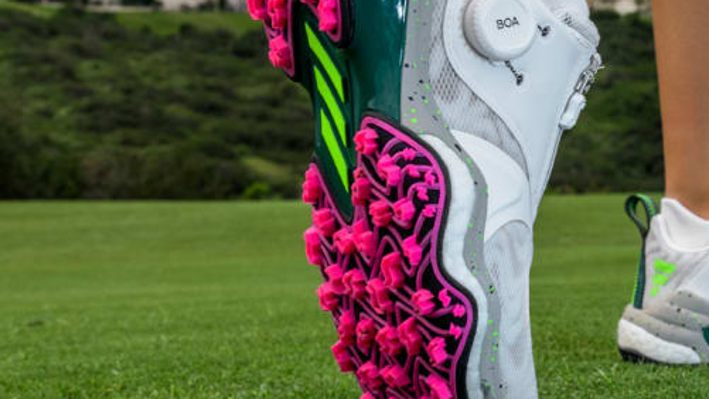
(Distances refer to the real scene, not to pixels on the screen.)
**Question:** What's the as-the-crow-flies distance from point (364, 210) to point (418, 16)?
**Answer:** 7.8 centimetres

**Question:** please estimate depth for the white shoe on grass at (421, 102)
**Answer:** 61.5 centimetres

**Question:** Looking at this photo, what's the depth of the green pull tab at (643, 232)?
**Answer:** 92.5 centimetres

**Question:** Say the depth of point (402, 357).
**Answer:** 60.2 centimetres

**Question:** What depth would a depth sensor at the camera report for the pink outsole at (392, 289)?
**Answer:** 59.3 centimetres

**Question:** So how far away from us is point (418, 16) in this picture?
**Answer:** 62.2 centimetres

**Question:** Give an estimate of the distance between the white shoe on grass at (421, 102) and the green pull tab at (643, 232).
**Answer:** 34.1 centimetres

**Question:** What's the distance between point (402, 357) and the pink outsole at (392, 289)?
**Answer:** 2.8 centimetres

